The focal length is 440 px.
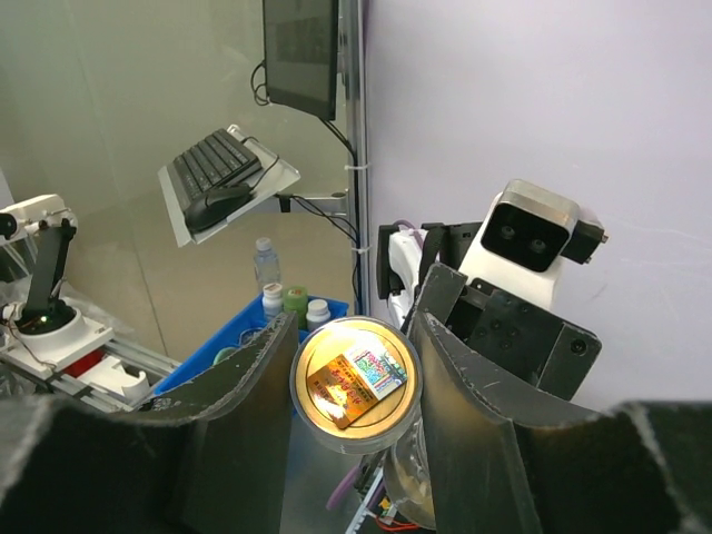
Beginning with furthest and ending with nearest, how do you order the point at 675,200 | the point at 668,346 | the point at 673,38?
the point at 668,346, the point at 675,200, the point at 673,38

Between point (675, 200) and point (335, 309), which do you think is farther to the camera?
point (335, 309)

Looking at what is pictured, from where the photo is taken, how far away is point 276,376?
10.4 centimetres

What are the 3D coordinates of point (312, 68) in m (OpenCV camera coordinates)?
(-0.067, -0.274, 0.590)

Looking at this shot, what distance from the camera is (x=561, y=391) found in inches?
8.79

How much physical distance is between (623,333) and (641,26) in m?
0.43

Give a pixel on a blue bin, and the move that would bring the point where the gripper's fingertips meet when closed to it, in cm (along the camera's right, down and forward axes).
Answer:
(209, 355), offset (-27.0, 13.7, 62.7)

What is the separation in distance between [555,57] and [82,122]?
50.92 inches

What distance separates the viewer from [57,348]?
826 mm

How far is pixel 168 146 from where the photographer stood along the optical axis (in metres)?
1.13

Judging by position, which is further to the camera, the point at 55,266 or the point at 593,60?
the point at 55,266

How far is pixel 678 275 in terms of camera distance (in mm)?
603

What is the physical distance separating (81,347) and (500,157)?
84.4 centimetres

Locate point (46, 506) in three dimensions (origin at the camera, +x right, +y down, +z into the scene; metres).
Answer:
(-0.022, 0.017, 0.030)

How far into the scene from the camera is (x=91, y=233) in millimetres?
1510

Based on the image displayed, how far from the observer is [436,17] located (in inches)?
24.16

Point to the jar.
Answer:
[356, 384]

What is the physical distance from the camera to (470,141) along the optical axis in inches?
26.08

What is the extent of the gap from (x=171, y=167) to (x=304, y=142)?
262 millimetres
